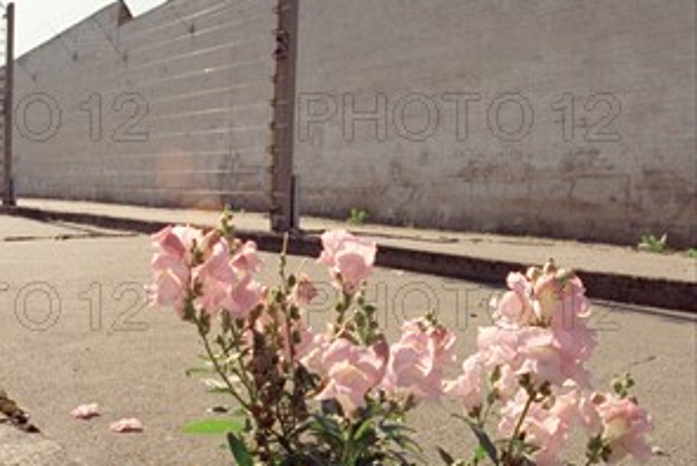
[request] The pink flower seen at (539, 329): how wide? No need to be exact. Write numbers in words.
[reply] eighty millimetres
[request] What's the camera's distance to the pink flower seen at (539, 329)? No need to be exact. Write numbers in words.
[reply] nine hundred eight millimetres
